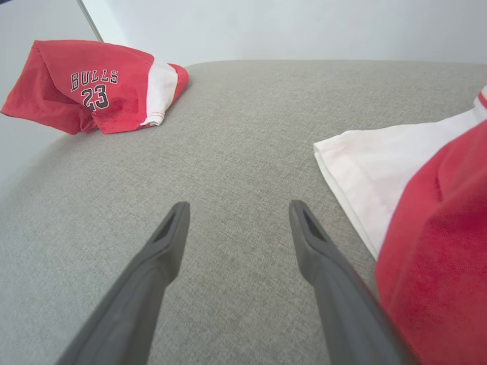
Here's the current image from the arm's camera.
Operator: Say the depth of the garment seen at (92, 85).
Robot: ~31.0 centimetres
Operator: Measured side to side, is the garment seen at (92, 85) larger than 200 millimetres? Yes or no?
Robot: No
